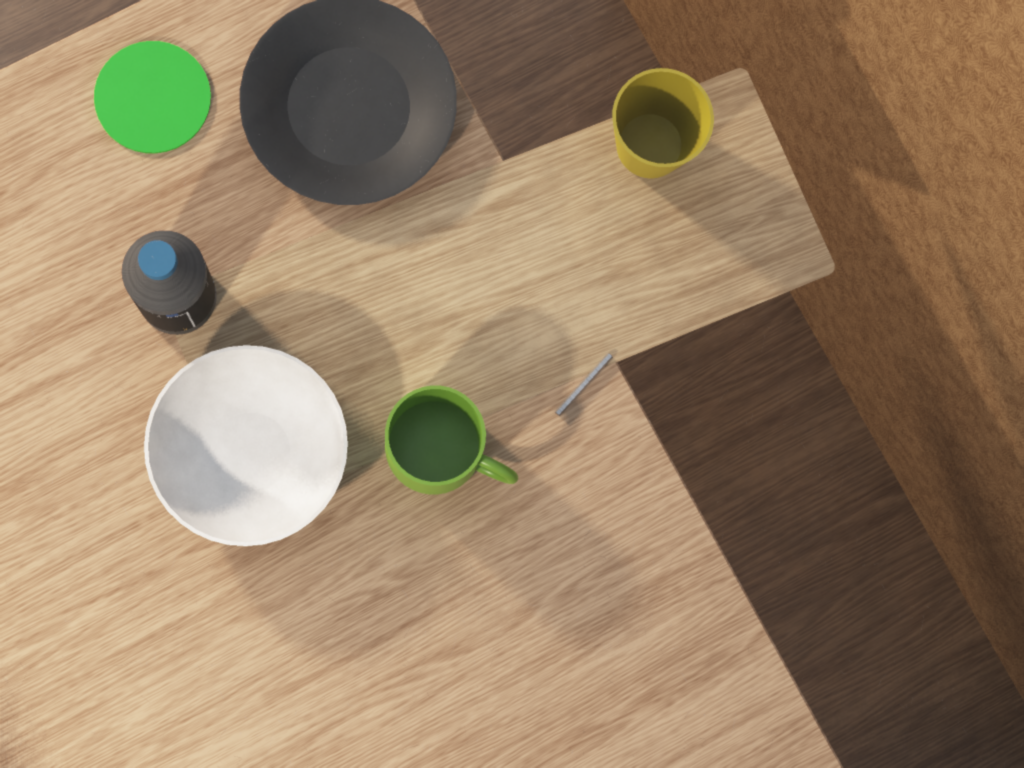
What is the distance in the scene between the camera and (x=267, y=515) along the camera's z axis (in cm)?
168.0

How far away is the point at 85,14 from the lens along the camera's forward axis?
244.6 cm

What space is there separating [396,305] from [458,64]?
0.807m

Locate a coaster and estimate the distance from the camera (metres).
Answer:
[152,97], 1.742 metres

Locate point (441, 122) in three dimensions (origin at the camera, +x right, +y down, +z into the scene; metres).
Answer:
(-0.063, -0.233, 1.740)

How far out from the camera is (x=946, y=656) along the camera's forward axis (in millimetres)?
2386

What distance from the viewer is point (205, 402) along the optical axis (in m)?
1.693

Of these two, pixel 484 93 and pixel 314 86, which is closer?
pixel 314 86

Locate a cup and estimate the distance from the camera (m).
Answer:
(661, 122), 1.767 m

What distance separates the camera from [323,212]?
1.740 m

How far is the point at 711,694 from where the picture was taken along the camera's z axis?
1.694 meters

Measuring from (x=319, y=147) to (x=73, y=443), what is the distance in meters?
0.339

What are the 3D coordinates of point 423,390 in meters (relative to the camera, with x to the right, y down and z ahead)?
(-0.074, 0.005, 1.644)

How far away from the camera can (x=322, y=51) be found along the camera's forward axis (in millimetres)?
1758

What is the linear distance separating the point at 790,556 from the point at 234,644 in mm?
921

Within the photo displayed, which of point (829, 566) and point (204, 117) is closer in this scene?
point (204, 117)

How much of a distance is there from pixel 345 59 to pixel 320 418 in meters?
0.330

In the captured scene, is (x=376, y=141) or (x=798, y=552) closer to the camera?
(x=376, y=141)

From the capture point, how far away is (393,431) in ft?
5.606
